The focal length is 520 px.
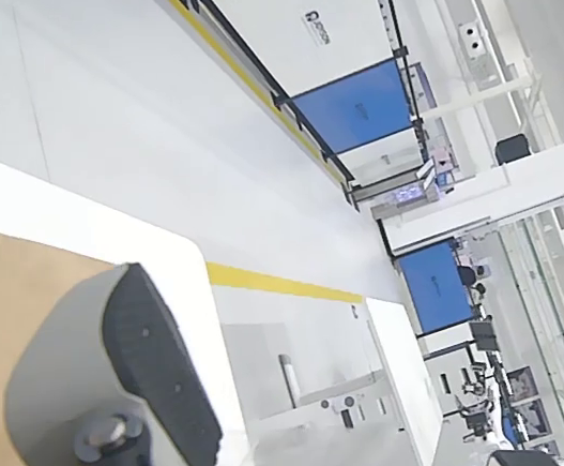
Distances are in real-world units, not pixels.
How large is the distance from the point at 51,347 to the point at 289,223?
3.430m

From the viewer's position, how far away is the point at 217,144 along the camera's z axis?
2.829 m

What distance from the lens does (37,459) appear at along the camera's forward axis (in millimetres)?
90

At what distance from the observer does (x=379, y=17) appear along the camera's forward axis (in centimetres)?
355.5

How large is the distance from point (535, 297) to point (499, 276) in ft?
1.888

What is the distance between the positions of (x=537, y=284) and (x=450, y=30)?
3.552 meters

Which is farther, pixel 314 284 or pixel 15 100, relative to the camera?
pixel 314 284

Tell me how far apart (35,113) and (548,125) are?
6.298 meters

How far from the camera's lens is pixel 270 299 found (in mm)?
2754

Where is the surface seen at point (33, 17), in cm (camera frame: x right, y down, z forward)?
(-73.6, -64.4, 176.9)

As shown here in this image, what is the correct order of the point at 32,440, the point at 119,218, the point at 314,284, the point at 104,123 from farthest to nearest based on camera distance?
the point at 314,284 → the point at 104,123 → the point at 119,218 → the point at 32,440

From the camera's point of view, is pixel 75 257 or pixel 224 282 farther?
pixel 224 282

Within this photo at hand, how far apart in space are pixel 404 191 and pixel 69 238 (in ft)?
19.915

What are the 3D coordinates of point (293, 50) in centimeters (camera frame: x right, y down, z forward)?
(9.1, -126.0, 371.6)

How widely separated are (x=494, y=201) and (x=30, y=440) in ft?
20.570

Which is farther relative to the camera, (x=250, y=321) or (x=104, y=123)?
(x=250, y=321)

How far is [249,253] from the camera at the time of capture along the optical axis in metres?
2.720

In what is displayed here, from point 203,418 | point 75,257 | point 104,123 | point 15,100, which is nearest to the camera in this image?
point 203,418

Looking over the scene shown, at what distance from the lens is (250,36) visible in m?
3.494

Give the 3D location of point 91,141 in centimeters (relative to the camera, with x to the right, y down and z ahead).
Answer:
(-59.4, -28.6, 182.1)

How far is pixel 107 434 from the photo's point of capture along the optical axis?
83 mm

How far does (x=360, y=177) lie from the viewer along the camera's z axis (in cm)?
596.1

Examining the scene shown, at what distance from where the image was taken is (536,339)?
6.334m
